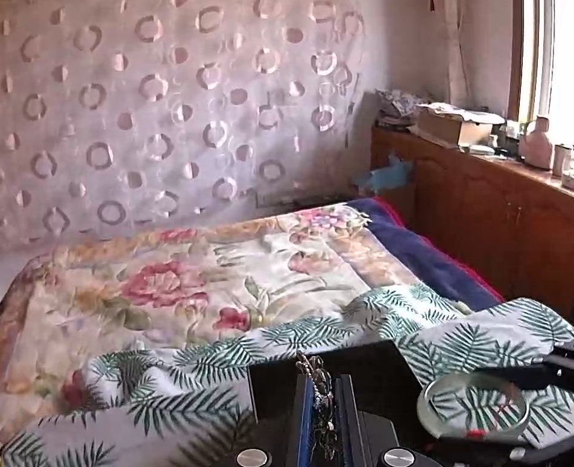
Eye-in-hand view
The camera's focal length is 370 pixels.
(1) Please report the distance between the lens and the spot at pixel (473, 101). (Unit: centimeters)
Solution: 189.5 centimeters.
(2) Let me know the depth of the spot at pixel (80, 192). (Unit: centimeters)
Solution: 177.8 centimeters.
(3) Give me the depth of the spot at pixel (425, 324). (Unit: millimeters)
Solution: 779 millimeters.
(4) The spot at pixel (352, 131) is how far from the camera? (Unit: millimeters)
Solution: 2181 millimeters.
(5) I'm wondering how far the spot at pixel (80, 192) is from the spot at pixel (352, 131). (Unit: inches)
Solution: 62.7 inches.
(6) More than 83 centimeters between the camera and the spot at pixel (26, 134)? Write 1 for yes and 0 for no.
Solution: 1
